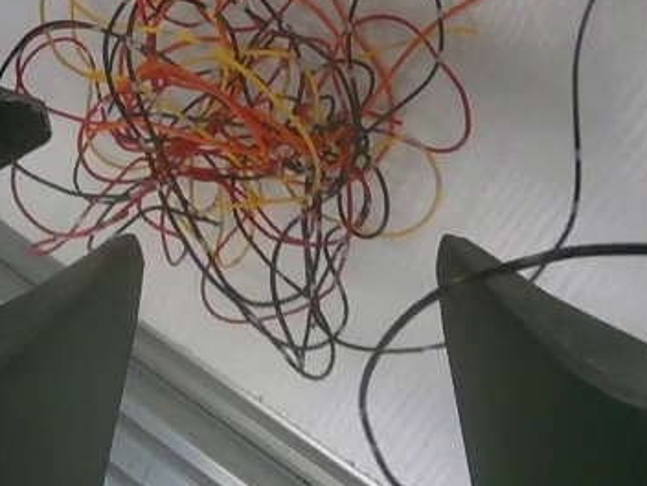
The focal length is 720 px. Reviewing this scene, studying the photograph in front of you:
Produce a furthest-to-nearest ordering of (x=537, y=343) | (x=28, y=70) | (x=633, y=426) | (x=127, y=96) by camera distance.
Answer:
(x=28, y=70) > (x=127, y=96) > (x=537, y=343) > (x=633, y=426)

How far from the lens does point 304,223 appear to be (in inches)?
10.72

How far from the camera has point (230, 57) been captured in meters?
0.247

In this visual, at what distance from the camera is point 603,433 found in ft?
0.246

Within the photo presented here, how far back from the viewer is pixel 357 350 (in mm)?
286

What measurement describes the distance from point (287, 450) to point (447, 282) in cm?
19.1

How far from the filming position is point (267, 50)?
25.1 cm

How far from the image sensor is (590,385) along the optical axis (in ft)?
0.260

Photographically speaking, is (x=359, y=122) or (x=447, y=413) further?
(x=447, y=413)

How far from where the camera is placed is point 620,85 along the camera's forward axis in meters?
0.225

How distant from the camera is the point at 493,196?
24.9cm

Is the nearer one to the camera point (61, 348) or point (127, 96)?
point (61, 348)

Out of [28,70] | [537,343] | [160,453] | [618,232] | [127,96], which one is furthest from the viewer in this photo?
[160,453]

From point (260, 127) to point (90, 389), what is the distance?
0.133m

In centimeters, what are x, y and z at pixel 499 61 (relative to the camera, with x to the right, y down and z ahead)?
(5.8, -6.0, 23.4)

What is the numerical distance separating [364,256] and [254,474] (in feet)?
0.385

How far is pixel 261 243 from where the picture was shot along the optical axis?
28.5 cm

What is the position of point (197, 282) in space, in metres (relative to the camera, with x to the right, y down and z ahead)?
(-0.052, 0.015, 0.301)

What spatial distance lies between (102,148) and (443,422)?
0.574ft

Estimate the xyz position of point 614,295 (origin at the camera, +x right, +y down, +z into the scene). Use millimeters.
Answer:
(97, 16, 247)

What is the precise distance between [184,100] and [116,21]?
4.8 cm

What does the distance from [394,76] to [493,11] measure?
39mm
